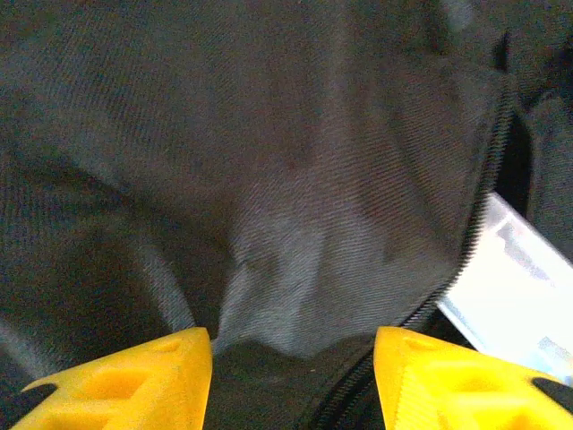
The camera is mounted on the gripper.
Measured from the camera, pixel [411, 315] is 11.8 cm away.
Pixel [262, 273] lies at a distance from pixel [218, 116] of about 4.8 cm.
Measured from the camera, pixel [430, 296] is 11.7 cm away.
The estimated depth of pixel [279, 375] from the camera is 11.3 cm.
